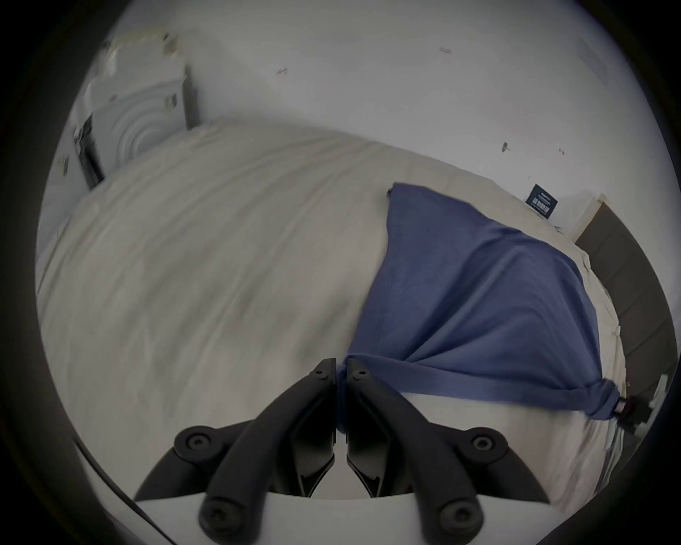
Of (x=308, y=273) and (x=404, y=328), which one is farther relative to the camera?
(x=308, y=273)

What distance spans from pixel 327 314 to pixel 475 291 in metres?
0.187

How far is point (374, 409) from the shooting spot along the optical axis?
6.5cm

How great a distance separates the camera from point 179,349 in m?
0.135

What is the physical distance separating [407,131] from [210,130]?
31.88 inches

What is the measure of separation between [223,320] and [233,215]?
159 millimetres

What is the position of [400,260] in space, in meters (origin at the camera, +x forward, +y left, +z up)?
(0.233, -0.071, 0.015)

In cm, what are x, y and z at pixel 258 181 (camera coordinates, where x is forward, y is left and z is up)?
(31.4, 14.6, 16.3)

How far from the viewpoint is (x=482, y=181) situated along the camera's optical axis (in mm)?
588

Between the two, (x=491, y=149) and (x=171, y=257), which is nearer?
(x=171, y=257)

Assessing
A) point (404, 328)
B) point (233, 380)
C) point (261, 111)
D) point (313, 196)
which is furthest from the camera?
point (261, 111)

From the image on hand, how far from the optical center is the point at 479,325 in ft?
0.627

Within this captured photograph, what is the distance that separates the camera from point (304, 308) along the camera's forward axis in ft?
0.600

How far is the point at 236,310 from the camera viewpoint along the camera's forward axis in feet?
0.558

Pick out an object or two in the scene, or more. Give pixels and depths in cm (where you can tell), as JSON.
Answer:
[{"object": "white washing machine", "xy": [144, 118]}, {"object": "rumpled cream sheet", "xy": [206, 257], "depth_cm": 20.0}]

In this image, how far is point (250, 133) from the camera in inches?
21.15

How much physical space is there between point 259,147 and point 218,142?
193 millimetres

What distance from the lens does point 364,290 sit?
20.5 cm
